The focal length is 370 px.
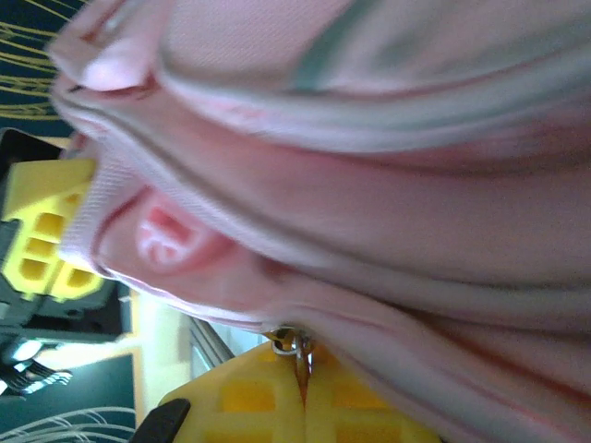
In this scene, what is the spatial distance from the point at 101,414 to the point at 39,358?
58.4 cm

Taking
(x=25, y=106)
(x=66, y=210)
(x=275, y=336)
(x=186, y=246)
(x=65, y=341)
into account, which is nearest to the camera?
(x=275, y=336)

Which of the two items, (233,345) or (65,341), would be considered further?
(233,345)

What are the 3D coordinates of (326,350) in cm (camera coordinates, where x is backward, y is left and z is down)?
(-8.0, -0.7, 2.8)

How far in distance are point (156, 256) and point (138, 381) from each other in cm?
70.3

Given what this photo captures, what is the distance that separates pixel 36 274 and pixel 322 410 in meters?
0.157

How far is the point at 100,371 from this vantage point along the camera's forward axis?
65.6cm

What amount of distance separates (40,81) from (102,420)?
592mm

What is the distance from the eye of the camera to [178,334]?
0.729 metres

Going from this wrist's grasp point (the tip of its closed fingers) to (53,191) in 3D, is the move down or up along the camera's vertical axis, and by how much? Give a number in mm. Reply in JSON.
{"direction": "up", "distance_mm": 49}

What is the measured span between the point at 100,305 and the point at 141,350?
0.575 metres

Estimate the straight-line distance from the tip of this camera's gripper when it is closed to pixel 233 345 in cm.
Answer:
49.3

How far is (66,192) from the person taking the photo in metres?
0.153

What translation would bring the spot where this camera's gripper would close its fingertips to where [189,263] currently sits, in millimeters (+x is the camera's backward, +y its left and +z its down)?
(-19, 35, -23)

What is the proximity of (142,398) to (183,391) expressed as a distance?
772 millimetres

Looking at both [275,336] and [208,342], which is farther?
[208,342]

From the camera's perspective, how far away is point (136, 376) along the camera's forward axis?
0.697 m

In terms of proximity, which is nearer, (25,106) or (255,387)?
(255,387)

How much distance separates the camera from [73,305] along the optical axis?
17.8 centimetres

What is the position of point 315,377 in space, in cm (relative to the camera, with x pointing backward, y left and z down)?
(-7.1, -0.4, 2.9)

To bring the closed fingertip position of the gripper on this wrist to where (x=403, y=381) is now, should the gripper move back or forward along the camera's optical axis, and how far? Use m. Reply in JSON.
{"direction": "back", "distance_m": 0.026}

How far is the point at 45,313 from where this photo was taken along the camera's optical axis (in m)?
0.175

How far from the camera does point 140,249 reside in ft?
0.404

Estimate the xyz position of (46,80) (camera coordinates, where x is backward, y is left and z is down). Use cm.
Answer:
(-51.2, 35.2, -20.5)

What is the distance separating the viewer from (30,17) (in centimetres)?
48.7

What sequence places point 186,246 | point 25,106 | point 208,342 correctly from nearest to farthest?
point 186,246 → point 25,106 → point 208,342

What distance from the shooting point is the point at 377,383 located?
69mm
